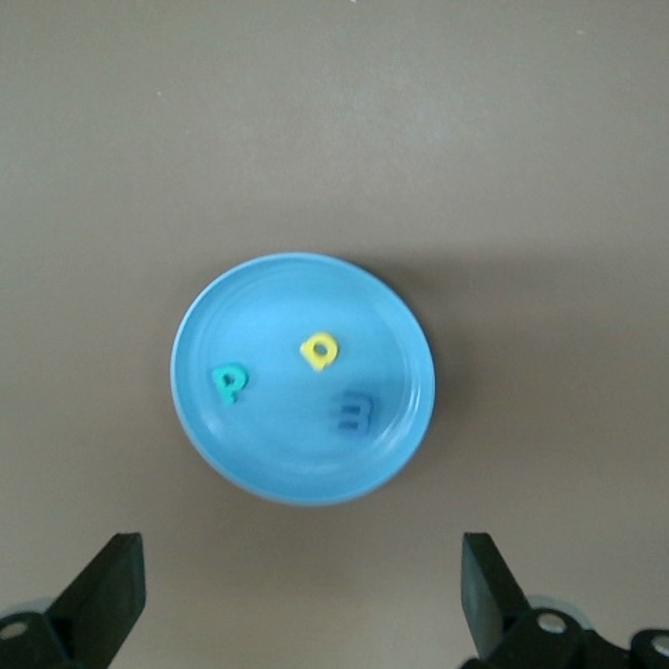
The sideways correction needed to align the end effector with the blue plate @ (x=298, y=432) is 1 in to the left.
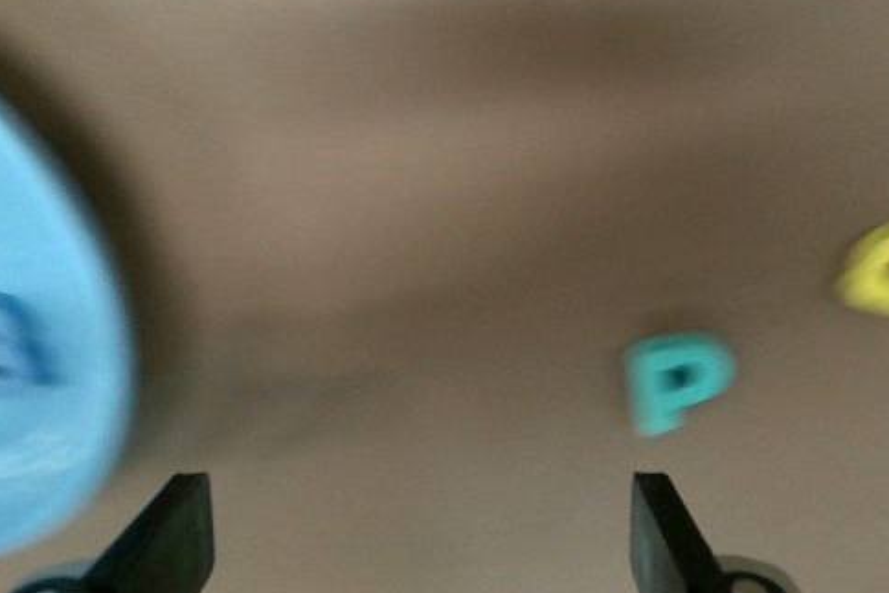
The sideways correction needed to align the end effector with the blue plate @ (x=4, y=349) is 5 in to the left.
